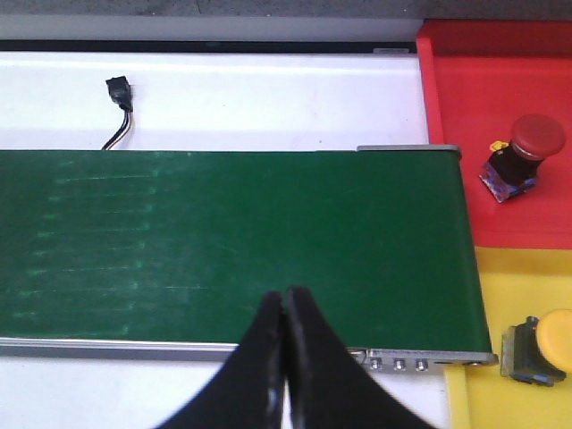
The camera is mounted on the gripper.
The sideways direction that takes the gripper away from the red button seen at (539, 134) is left.
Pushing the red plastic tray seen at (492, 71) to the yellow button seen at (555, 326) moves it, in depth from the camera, closer
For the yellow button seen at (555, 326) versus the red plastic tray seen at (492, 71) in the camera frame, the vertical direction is down.
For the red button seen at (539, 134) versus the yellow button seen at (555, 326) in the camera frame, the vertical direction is up.
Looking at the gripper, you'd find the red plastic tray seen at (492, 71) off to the right in this shot.
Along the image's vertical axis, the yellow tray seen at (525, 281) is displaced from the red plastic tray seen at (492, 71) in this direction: down.
